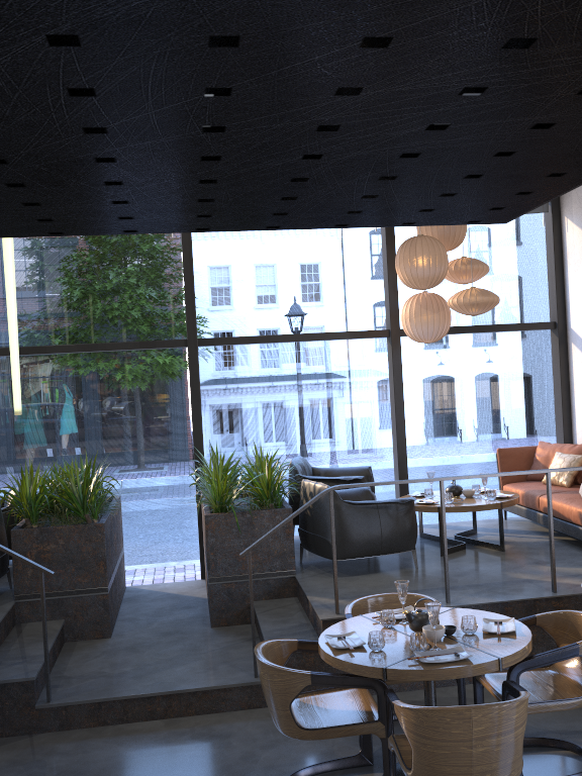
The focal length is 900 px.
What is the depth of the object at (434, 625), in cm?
437.9
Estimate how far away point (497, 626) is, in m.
4.64
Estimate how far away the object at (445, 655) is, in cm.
423.1
